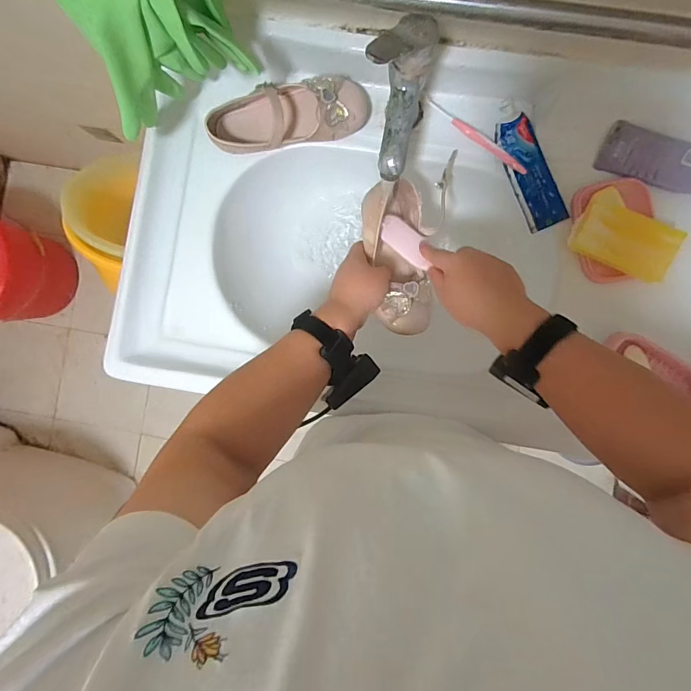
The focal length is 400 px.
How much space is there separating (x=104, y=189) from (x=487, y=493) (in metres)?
0.960

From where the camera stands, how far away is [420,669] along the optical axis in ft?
0.560

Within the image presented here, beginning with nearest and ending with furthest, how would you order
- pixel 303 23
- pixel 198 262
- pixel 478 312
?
pixel 478 312 < pixel 303 23 < pixel 198 262

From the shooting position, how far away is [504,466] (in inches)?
10.29

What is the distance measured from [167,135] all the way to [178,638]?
544 mm

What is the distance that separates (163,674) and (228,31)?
0.499m

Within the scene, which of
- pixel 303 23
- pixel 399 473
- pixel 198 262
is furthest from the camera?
pixel 198 262

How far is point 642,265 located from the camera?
0.458 m

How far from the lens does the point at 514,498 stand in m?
0.238

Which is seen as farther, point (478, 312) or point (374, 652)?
point (478, 312)

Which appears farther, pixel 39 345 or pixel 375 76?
pixel 39 345

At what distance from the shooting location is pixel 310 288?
65.8 centimetres

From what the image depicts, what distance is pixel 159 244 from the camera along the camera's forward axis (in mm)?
534

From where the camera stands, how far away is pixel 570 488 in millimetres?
250

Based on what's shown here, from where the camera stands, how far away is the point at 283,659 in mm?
166

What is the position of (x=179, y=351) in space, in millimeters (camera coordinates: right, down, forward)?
(-228, 4, 570)

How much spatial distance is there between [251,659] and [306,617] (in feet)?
0.079

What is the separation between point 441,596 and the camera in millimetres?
196

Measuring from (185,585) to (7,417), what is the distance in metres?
1.560

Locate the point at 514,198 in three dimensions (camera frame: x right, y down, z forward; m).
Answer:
(0.232, -0.203, 0.508)

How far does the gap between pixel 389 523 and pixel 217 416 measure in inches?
6.53

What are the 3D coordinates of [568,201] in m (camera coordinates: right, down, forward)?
(0.300, -0.195, 0.495)

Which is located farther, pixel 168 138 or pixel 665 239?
pixel 168 138
